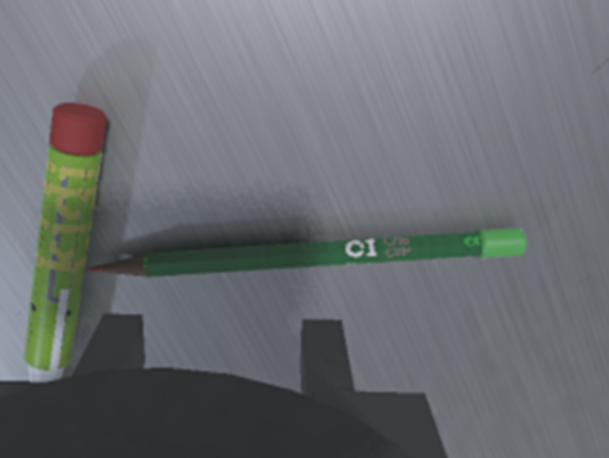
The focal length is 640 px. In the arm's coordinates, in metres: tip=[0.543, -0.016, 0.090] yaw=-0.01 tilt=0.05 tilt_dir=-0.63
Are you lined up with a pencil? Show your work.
Pencil: at (322, 254)
Where the gripper would land: (230, 219)
Gap right in the image ≈ 0.027 m
Gap up in the image ≈ -0.008 m
Image right, in the arm's axes = (cos(yaw), sin(yaw)) = (cos(-0.01), sin(-0.01)) = (1.000, -0.010)
Image up, in the arm's axes = (-sin(yaw), cos(yaw)) = (0.010, 1.000)
Move = gap right * image right + gap up * image up = 0.027 * (1.000, -0.010) + (-0.008) * (0.010, 1.000) = (0.027, -0.008) m
New position = tip + move = (0.543, -0.016) + (0.027, -0.008) = (0.570, -0.024) m
Length of the move = sqrt(0.027^2 + (-0.008)^2) = 0.028 m
Lined up (within 0.02 m)? 0.028 >= 0.02, so no
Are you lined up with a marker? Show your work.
Marker: at (63, 235)
Where the gripper would land: (230, 219)
Gap right in the image ≈ -0.046 m
Gap up in the image ≈ 0.002 m
Image right, in the arm's axes = (cos(yaw), sin(yaw)) = (cos(-0.01), sin(-0.01)) = (1.000, -0.010)
Image up, in the arm's axes = (-sin(yaw), cos(yaw)) = (0.010, 1.000)
Move = gap right * image right + gap up * image up = -0.046 * (1.000, -0.010) + 0.002 * (0.010, 1.000) = (-0.046, 0.002) m
New position = tip + move = (0.543, -0.016) + (-0.046, 0.002) = (0.497, -0.014) m
Length of the move = sqrt((-0.046)^2 + 0.002^2) = 0.046 m
Lined up (within 0.02 m)? 0.046 >= 0.02, so no
